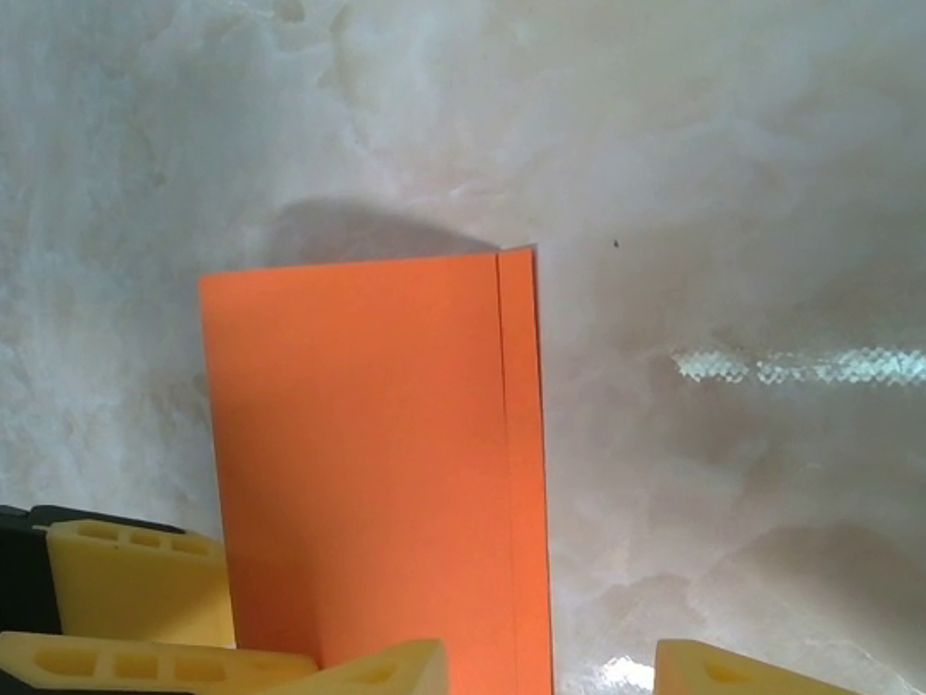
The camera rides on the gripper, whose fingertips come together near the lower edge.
Wrist image vertical direction from the gripper axis for the orange paper seen at x=373, y=387 - Up.
the orange paper seen at x=373, y=387 horizontal side vs hand - Left.
